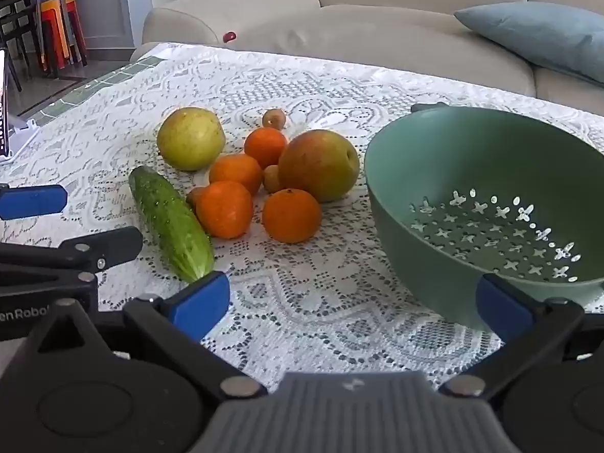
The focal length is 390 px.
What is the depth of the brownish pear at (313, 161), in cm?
33.1
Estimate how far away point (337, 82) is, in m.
0.586
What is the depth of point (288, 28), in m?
0.881
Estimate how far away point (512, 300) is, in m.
0.098
